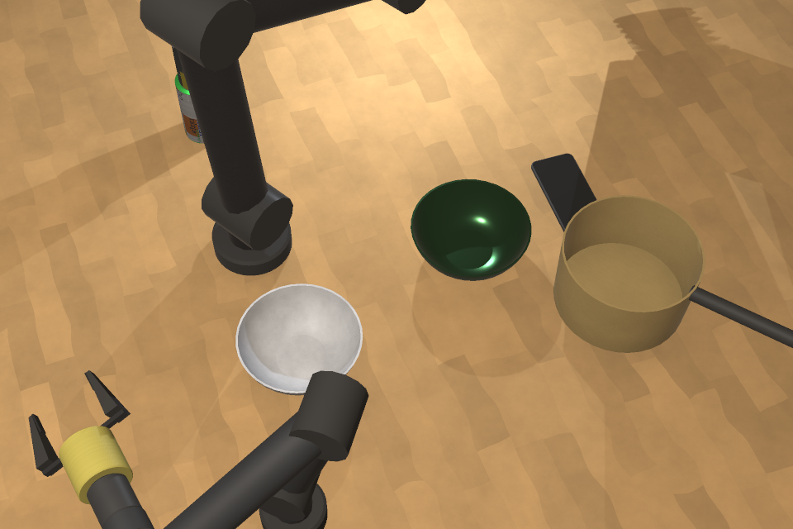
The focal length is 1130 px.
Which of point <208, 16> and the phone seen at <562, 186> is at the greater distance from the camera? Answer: The phone seen at <562, 186>, I'd say.
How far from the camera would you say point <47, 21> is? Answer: I'd say 198 centimetres.
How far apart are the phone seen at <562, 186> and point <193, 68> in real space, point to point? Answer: I'd say 68 centimetres.
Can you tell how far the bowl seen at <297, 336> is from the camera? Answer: Looks like 162 centimetres.
